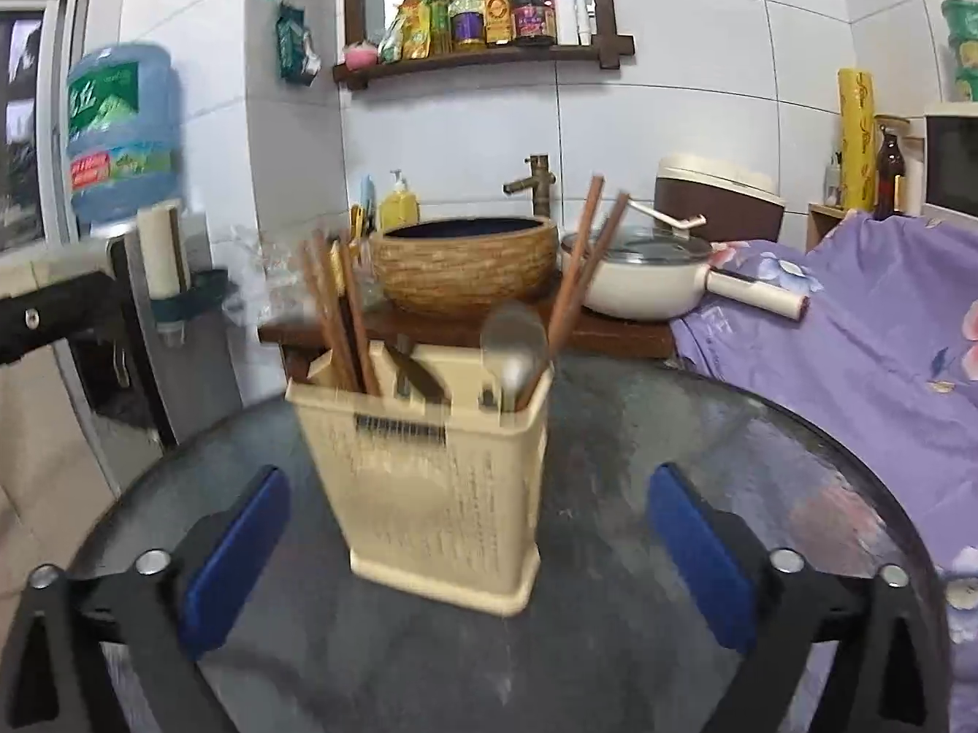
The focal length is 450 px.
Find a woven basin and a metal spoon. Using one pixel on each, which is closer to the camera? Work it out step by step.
Woven basin: pixel (449, 266), depth: about 76.1 cm
Metal spoon: pixel (513, 342), depth: about 23.8 cm
Compare the depths: 23.8 < 76.1
Answer: metal spoon
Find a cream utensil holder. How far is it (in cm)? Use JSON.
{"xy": [432, 493], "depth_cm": 23.5}
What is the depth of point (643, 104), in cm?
94.6
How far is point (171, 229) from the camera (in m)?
0.68
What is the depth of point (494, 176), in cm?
110.3
